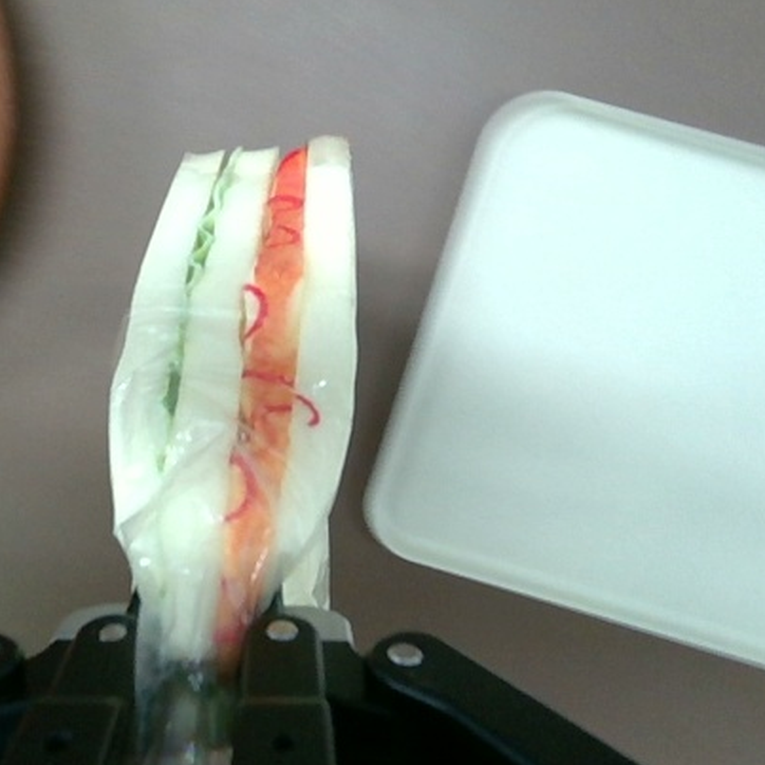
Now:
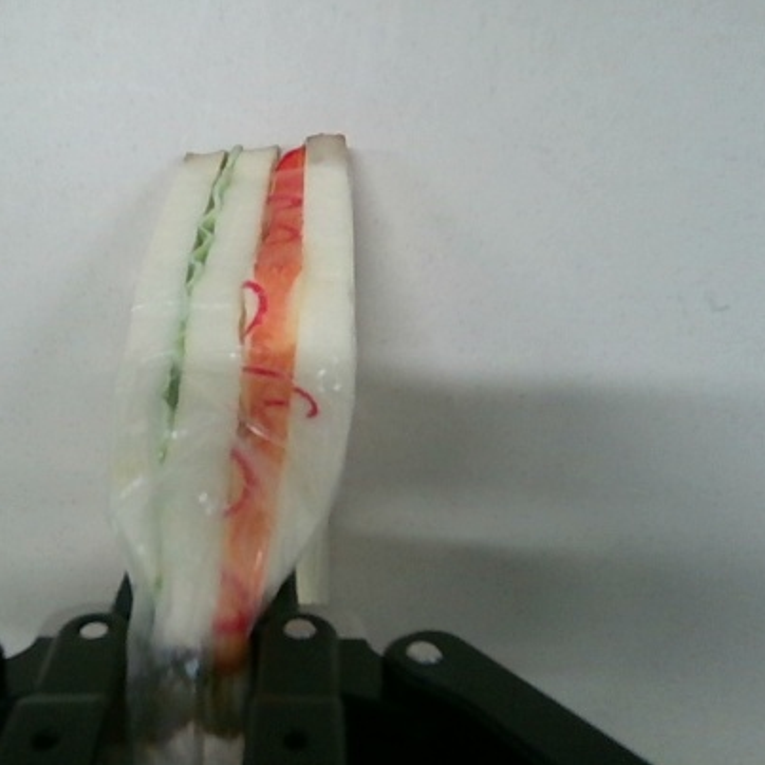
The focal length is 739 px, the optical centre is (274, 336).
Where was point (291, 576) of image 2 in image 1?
on the gripper
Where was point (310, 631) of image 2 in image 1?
on the gripper
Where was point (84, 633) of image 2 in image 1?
on the gripper
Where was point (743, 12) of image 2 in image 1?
out of view
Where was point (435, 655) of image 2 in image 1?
on the gripper
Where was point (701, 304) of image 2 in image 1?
out of view
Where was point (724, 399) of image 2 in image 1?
out of view
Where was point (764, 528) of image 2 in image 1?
out of view
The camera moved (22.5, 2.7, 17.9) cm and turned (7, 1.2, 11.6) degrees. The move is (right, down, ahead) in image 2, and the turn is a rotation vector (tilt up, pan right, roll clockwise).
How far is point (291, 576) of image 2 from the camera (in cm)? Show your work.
In image 1: it moves with the camera, so can't triangulate
Depth ≈ 13.3 cm
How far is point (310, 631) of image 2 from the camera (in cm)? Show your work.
In image 1: it moves with the camera, so can't triangulate
Depth ≈ 11.7 cm
